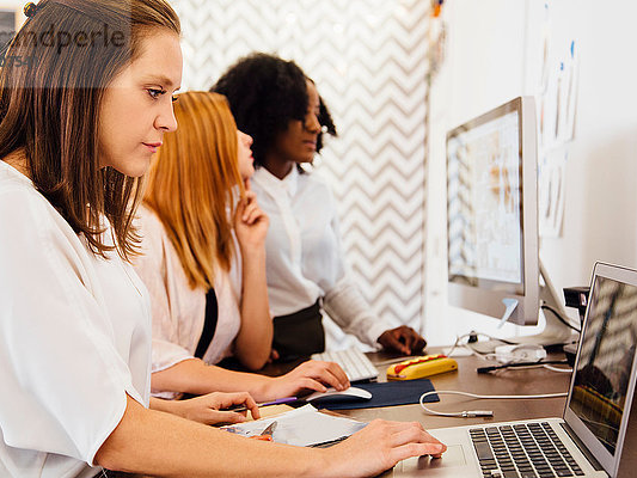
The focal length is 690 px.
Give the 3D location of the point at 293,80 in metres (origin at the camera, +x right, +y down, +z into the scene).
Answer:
(-0.08, -0.51, 2.22)

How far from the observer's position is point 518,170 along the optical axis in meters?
1.43

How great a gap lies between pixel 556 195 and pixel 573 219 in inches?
5.3

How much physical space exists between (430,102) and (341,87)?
1.64 ft

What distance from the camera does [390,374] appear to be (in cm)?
148

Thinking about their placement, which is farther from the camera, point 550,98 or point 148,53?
point 550,98

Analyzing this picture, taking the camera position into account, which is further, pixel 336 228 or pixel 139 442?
pixel 336 228

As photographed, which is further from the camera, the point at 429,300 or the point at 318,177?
the point at 429,300

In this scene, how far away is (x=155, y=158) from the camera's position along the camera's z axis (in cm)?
164

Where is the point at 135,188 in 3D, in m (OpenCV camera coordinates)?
(-0.31, -0.09, 1.16)

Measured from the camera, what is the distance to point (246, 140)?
1841 mm

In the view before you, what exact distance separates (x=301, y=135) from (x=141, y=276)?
0.83 meters

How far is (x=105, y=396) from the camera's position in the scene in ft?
2.44

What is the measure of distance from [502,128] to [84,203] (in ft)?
3.18

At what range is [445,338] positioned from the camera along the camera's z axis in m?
3.48

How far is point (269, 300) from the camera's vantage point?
201 cm

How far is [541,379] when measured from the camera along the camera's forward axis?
1386 millimetres

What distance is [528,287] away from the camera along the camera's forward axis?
4.67ft

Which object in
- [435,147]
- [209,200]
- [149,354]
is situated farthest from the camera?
[435,147]

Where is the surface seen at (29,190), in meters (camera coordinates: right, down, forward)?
(-0.32, -0.05, 0.77)

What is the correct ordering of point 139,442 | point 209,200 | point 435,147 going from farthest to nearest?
point 435,147 > point 209,200 > point 139,442

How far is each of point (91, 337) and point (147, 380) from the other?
0.27 meters

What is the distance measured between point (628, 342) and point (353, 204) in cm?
308
